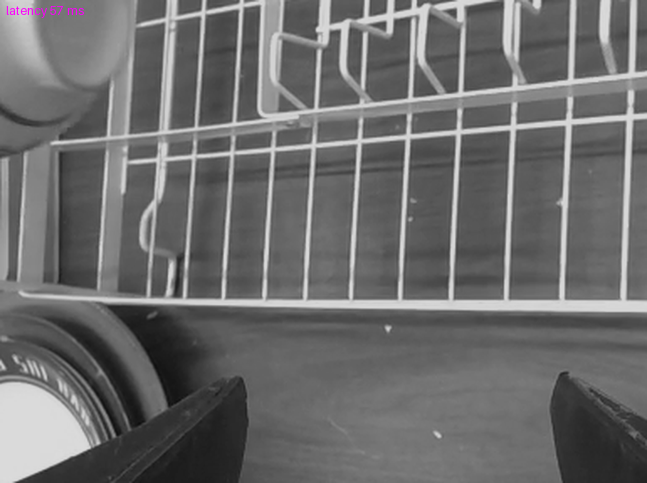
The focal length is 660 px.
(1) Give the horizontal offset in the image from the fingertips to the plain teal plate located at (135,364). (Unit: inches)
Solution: left 6.3
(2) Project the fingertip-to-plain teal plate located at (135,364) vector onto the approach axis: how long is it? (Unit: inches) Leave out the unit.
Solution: 5.8
